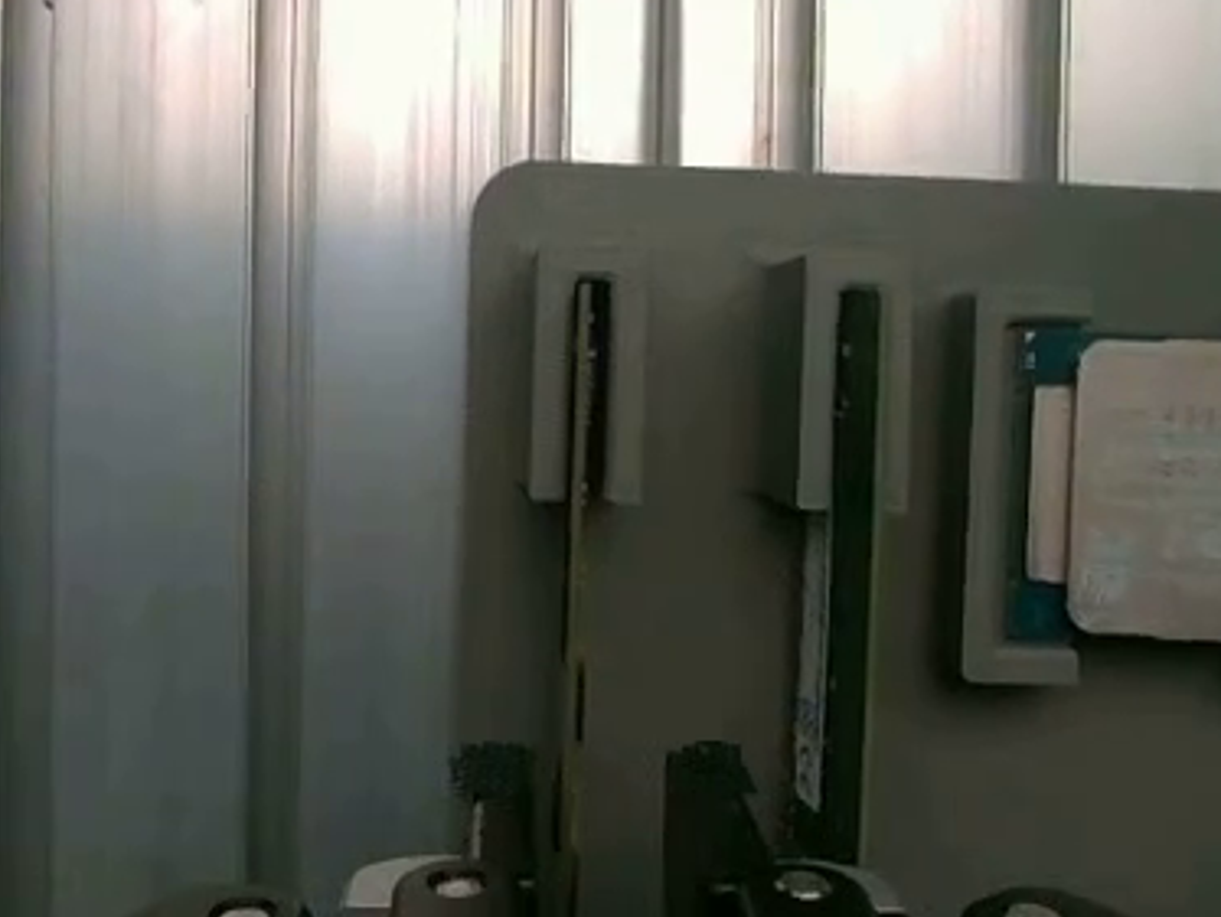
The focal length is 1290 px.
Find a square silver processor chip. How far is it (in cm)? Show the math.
Position in the image: (1199, 438)
Edges: (1195, 641), (1207, 341)
Size in pixels = sqrt((1207 - 1195)**2 + (641 - 341)**2) = 300 px
True size ~ 4.3 cm
Depth = focal length * true size / size in pixels = 1290 * 4.3 / 300 = 18.5 cm
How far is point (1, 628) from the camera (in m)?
0.201
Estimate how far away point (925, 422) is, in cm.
19.5
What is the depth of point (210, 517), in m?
0.200
